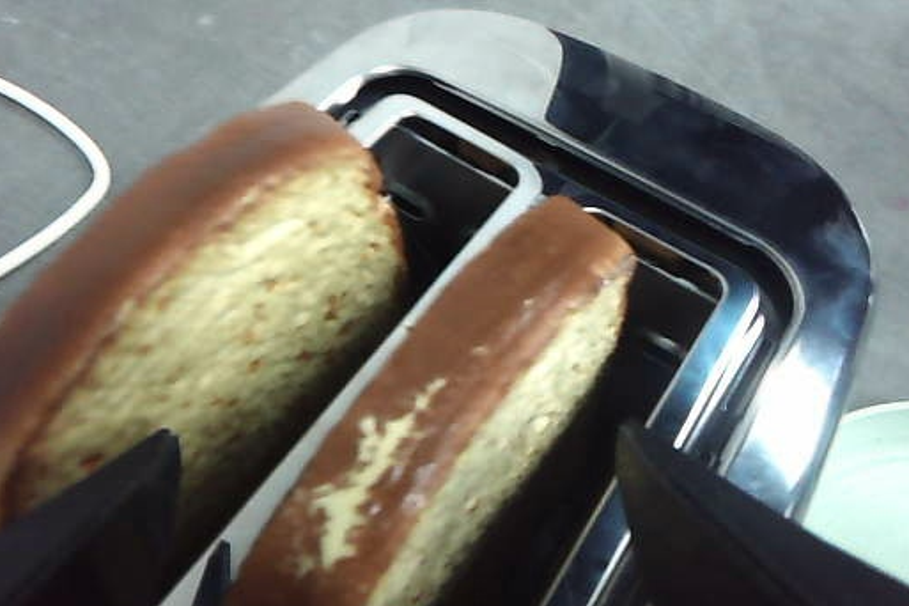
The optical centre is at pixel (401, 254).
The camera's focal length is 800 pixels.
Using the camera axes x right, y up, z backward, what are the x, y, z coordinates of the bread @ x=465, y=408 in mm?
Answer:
(9, -22, -117)
